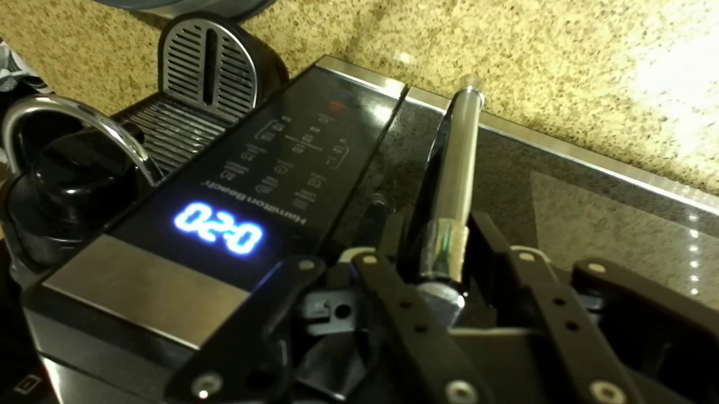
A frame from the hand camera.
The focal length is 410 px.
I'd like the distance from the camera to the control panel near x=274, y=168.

~0.210 m

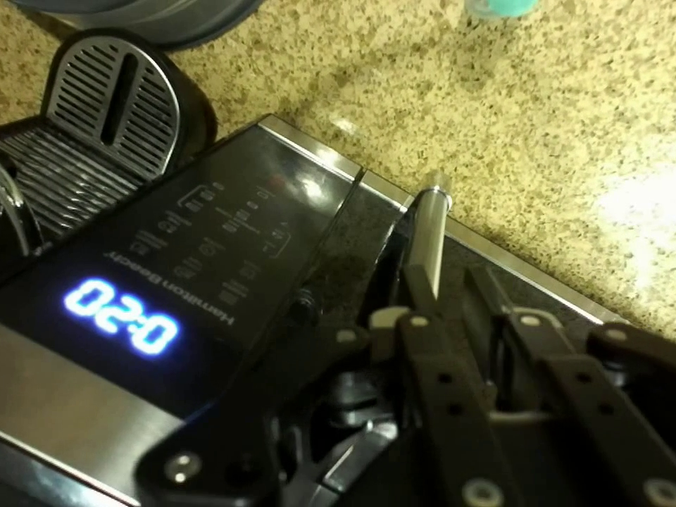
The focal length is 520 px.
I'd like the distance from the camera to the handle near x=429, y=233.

~0.246 m

